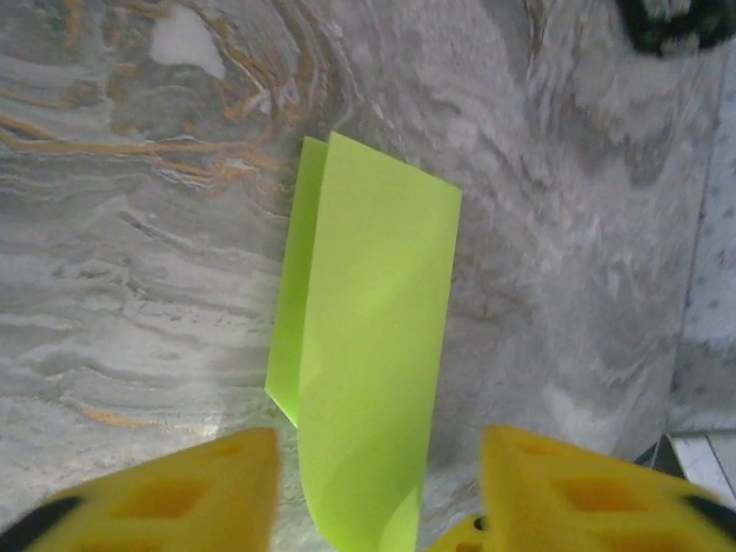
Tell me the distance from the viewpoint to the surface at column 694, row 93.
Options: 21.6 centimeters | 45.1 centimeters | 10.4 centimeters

45.1 centimeters

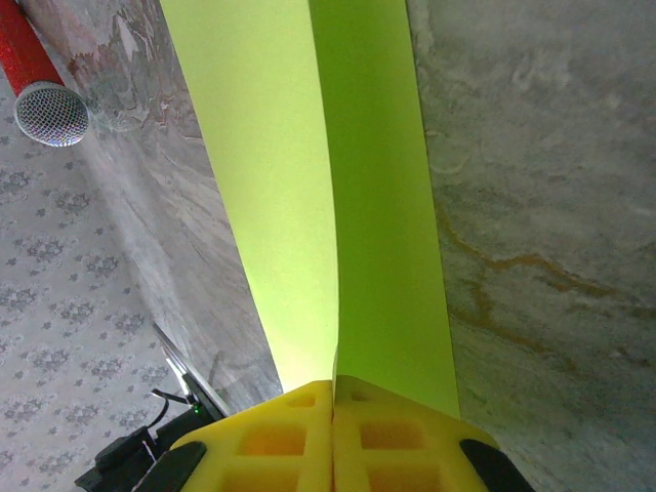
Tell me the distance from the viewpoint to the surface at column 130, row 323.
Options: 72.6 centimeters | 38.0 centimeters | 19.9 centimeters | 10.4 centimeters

72.6 centimeters

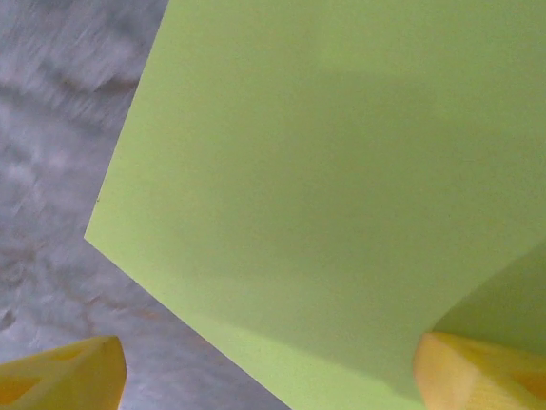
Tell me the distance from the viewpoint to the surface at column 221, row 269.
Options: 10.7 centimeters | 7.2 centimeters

10.7 centimeters

